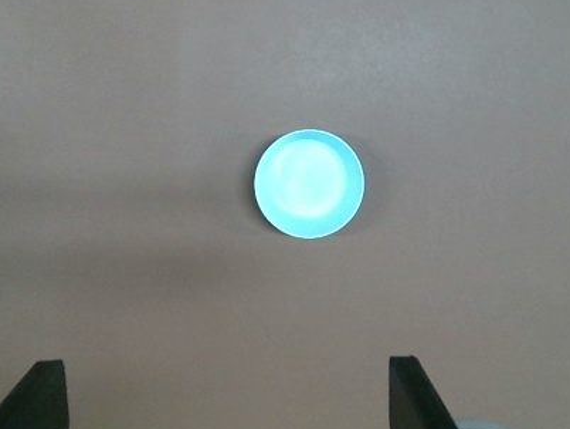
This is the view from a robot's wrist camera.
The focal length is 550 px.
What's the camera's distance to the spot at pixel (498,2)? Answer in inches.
24.3 in

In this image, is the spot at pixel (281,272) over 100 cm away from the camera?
No

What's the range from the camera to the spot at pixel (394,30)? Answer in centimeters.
62.0 cm

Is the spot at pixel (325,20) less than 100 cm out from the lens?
Yes

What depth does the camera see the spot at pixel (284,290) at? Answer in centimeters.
67.1 cm

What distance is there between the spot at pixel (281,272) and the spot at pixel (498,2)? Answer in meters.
0.402 m

